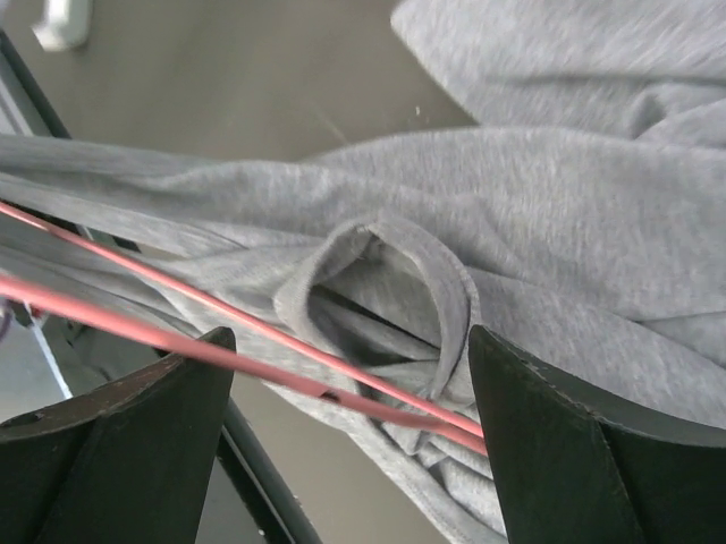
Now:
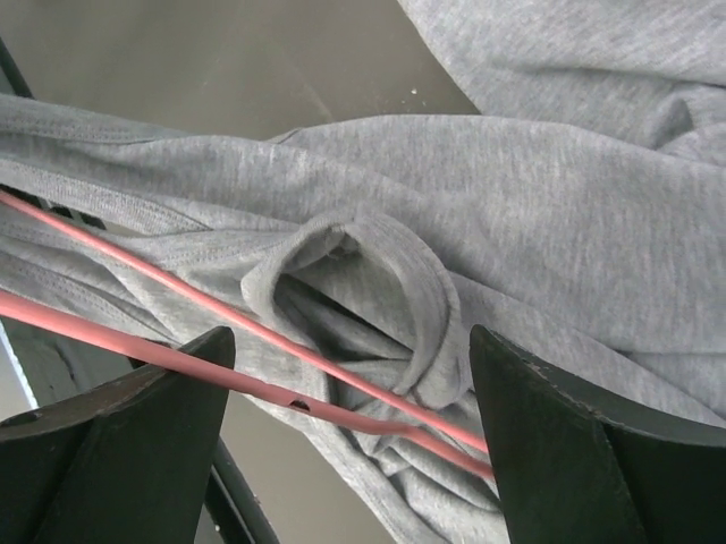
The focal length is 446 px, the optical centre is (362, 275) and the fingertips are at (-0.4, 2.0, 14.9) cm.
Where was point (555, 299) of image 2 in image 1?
[564, 282]
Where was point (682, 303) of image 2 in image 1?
[677, 270]
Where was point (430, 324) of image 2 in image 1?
[452, 314]
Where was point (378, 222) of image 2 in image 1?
[398, 223]
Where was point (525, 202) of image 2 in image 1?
[527, 198]
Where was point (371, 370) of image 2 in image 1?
[401, 373]
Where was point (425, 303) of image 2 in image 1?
[446, 293]
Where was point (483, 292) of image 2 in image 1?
[501, 281]
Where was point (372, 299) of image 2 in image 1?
[396, 302]
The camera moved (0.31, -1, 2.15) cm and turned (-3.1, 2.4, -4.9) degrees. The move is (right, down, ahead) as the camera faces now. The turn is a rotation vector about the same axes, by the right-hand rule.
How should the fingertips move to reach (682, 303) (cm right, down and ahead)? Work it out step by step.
In image 1: (677, 270)
Lens distortion: small
Corrected for the turn = (677, 270) rotated by (3.1, -2.4, 4.9) degrees = (650, 272)
Parallax in x = 650 − 682 = -32 px
Pixels from centre = 650 − 362 = 288 px
Depth = (focal length × move right − pixels from centre × move ahead) ÷ parallax = (446 × 0.31 − 288 × 2.15) ÷ (-32) = (138.26 − 619.2) ÷ (-32) = -480.94 ÷ (-32) = 15.0 cm
Right of the camera = (x − centre x) × depth ÷ focal length = (682 − 362) × 15.0 ÷ 446 = 10.8 cm
Down from the camera = (y − centre y) × depth ÷ focal length = (303 − 275) × 15.0 ÷ 446 = 0.9 cm
Offset = (right, down, depth) − fingertips = (10.8, 0.9, 15.0) − (-0.4, 2.0, 14.9) = (11.2, -1.1, 0.1) cm
If I closed now, would that point be between the fingertips? no
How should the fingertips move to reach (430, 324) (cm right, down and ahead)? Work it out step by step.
In image 1: (452, 314)
Lens distortion: small
Corrected for the turn = (452, 314) rotated by (3.1, -2.4, 4.9) degrees = (430, 296)
Parallax in y = 296 − 324 = -28 px
Pixels from centre = 296 − 275 = 21 px
Depth = (focal length × move down − pixels from centre × move ahead) ÷ parallax = (446 × (-1) − 21 × 2.15) ÷ (-28) = (-446 − 45.15) ÷ (-28) = -491.15 ÷ (-28) = 17.5 cm
Right of the camera = (x − centre x) × depth ÷ focal length = (430 − 362) × 17.5 ÷ 446 = 2.7 cm
Down from the camera = (y − centre y) × depth ÷ focal length = (324 − 275) × 17.5 ÷ 446 = 1.9 cm
Offset = (right, down, depth) − fingertips = (2.7, 1.9, 17.5) − (-0.4, 2.0, 14.9) = (3.1, -0.1, 2.6) cm
If I closed now, would that point be between the fingertips? no
